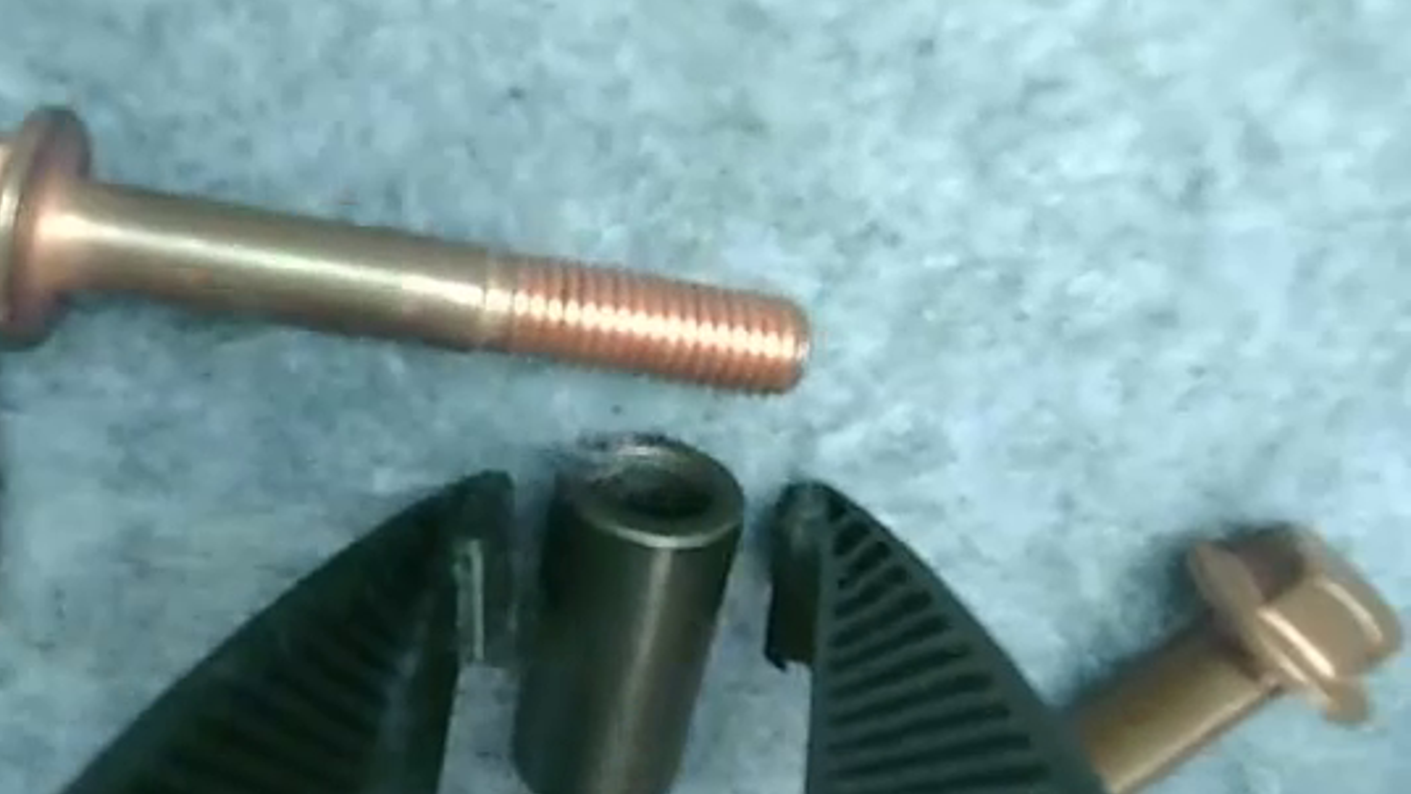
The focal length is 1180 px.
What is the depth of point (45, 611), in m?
0.129
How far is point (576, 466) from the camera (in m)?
0.117
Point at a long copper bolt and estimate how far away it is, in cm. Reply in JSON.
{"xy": [348, 277], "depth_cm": 10.1}
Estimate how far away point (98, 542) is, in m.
0.125
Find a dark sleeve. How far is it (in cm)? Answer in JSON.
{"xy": [624, 634], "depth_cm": 10.7}
